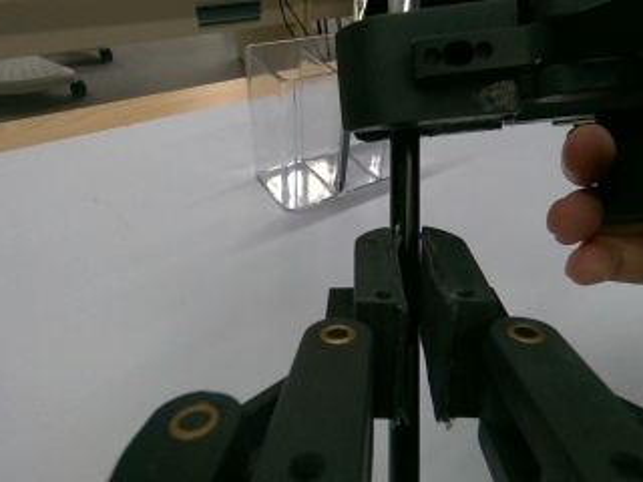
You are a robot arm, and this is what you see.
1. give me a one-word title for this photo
handover
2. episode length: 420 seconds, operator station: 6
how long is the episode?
420 seconds
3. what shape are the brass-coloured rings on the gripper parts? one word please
round
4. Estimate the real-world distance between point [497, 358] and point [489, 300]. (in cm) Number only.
1.1
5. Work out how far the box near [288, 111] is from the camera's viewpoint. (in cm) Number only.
27.0
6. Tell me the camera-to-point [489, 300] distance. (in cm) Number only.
7.2
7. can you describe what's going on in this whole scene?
dark gripper jaws are positioned around a thin black rod above a white tabletop. another black device comes in from the upper right, with a person's fingers next to it. a clear divided container sits further back on the table.
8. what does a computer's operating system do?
it manages the computer's hardware and lets other programs run on it.
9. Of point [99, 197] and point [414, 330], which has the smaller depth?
point [414, 330]
